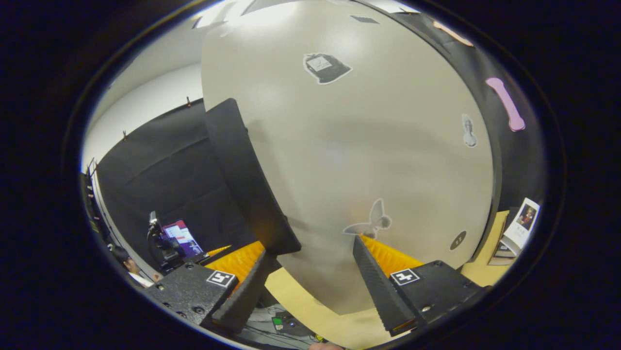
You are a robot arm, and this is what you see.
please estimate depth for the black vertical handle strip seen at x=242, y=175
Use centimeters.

10.3 centimeters.

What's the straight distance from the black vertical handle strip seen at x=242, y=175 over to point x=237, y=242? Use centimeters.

83.6 centimeters.

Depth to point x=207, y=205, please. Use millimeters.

786 millimeters.

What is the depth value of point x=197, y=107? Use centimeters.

80.9 centimeters.

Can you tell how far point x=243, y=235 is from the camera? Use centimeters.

71.4 centimeters.

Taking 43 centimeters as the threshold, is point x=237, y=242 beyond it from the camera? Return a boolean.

True

